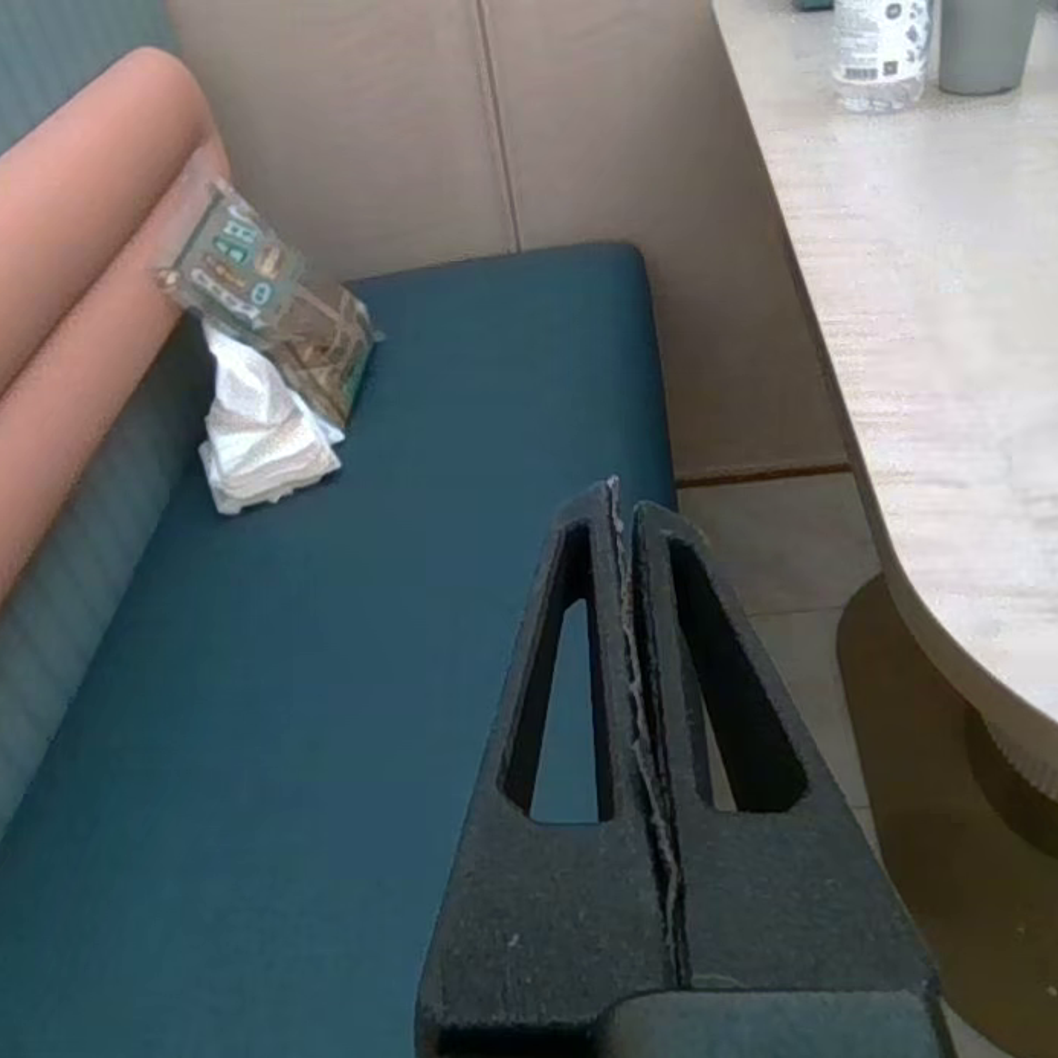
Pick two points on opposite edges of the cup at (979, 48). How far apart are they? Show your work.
Physical size: about 6.3 cm
Edges: (941, 48), (1028, 48)
Size in pixels = 1028 - 941 = 87 px
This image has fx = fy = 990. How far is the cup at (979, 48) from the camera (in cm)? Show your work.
Distance from the camera = focal length * physical size / size in pixels = 990 * 6.3 / 87 = 71.7 cm
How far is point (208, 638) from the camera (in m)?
0.904
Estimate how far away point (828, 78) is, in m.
0.848
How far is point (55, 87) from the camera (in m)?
0.959
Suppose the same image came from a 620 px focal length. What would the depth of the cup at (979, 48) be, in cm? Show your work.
Distance from the camera = focal length * physical size / size in pixels = 620 * 6.3 / 87 = 44.9 cm
